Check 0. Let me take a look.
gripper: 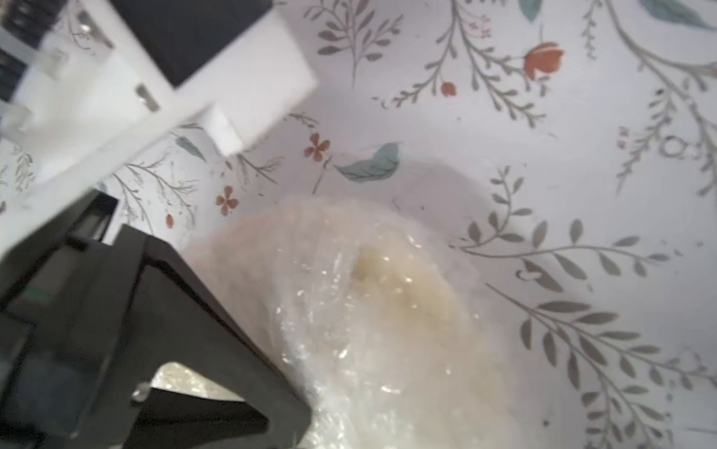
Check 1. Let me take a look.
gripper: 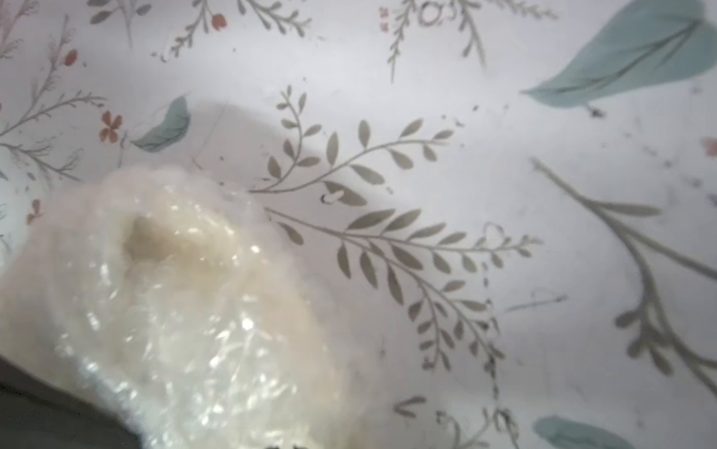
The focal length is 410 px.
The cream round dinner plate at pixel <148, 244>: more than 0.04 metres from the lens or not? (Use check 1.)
yes
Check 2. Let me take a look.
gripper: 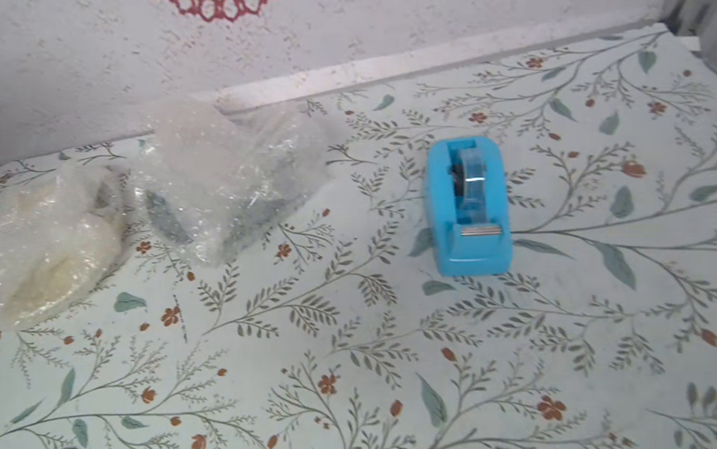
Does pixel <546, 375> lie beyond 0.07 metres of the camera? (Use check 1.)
yes
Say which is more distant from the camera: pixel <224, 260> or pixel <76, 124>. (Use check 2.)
pixel <76, 124>
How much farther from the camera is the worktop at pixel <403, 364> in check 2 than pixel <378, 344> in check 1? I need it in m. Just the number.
0.180
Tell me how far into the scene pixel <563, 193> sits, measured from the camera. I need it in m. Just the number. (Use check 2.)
0.367
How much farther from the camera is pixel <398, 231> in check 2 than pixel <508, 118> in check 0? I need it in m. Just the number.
0.199
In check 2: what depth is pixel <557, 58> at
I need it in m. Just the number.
0.461
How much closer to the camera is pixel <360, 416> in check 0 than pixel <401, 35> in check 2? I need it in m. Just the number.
0.343
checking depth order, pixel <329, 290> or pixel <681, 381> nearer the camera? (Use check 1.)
pixel <681, 381>
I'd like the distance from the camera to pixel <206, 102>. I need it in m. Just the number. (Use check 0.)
0.092
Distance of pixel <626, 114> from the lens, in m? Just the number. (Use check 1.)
0.102
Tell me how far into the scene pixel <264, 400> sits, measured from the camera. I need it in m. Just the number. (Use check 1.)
0.101
